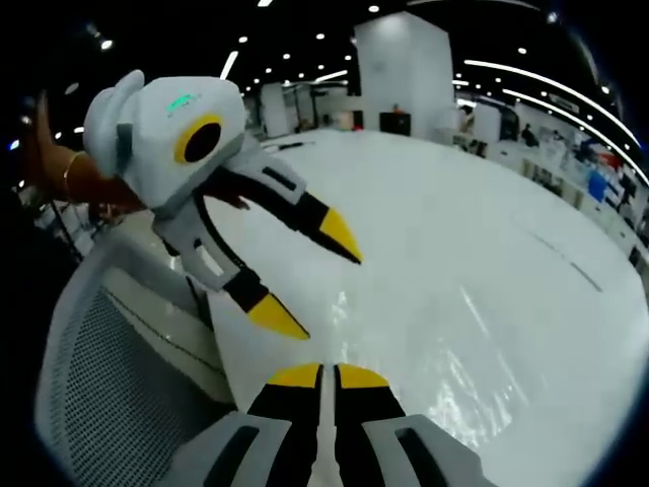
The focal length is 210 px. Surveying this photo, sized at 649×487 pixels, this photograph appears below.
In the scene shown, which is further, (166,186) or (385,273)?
(385,273)

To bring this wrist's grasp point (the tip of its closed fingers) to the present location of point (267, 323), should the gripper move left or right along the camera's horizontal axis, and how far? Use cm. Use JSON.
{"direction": "left", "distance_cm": 4.9}

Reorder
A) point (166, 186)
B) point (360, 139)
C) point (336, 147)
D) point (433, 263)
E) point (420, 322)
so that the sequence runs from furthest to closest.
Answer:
1. point (360, 139)
2. point (336, 147)
3. point (433, 263)
4. point (420, 322)
5. point (166, 186)

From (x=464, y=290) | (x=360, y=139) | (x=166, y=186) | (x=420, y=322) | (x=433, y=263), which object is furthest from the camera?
(x=360, y=139)

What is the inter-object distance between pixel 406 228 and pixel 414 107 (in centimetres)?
237.3

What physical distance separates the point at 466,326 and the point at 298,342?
182mm

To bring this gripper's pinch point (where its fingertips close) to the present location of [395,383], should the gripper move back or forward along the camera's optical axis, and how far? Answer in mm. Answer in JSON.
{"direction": "forward", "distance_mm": 32}

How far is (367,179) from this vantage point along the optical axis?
52.5 centimetres

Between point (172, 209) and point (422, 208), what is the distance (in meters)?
0.408

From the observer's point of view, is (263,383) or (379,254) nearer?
(263,383)

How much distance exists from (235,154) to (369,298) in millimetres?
197

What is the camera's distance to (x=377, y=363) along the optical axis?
177 mm

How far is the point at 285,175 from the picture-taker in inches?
5.57

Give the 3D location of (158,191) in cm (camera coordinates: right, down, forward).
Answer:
(-8.3, -3.4, 7.9)

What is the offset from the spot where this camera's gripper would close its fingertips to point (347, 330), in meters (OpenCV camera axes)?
(0.011, 0.017, 0.082)

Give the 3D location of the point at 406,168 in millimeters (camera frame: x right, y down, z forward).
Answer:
(247, -276, 586)

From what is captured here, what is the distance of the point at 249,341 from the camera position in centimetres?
20.6

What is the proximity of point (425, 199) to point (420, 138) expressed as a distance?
7.436 ft

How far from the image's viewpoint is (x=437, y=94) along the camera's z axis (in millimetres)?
1778

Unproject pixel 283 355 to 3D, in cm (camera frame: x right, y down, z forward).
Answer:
(-4.1, 9.5, 19.2)

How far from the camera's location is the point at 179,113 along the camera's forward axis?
61 mm

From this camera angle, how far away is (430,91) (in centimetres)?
173.2

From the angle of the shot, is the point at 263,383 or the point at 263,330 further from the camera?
the point at 263,330

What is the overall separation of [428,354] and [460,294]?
0.310ft

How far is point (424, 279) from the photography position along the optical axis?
0.250 m

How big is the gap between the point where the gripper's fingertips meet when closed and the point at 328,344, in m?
0.077

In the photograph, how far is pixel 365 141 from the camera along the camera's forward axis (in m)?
0.981
